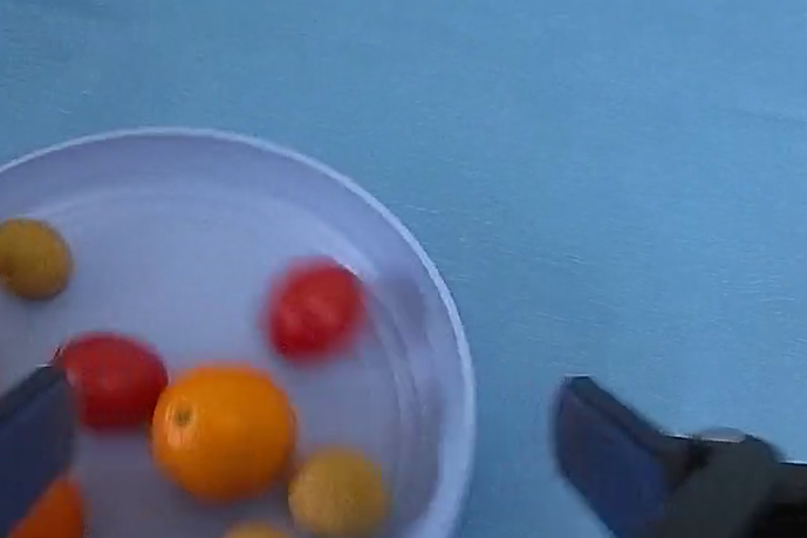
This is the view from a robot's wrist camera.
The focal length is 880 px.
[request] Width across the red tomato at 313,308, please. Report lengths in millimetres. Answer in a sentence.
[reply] From the image, the width of the red tomato at 313,308 is estimated at 32 millimetres.
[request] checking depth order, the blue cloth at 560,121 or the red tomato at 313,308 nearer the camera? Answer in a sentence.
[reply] Between the red tomato at 313,308 and the blue cloth at 560,121, the nearer to the camera turns out to be the red tomato.
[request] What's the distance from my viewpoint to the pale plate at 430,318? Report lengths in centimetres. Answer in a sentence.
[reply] The camera sees the pale plate at 430,318 at a depth of 24.1 centimetres.
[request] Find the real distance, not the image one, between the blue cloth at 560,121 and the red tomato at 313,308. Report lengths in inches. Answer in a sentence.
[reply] In the real scene, the blue cloth at 560,121 and the red tomato at 313,308 are separated by 5.0 inches, point to point.
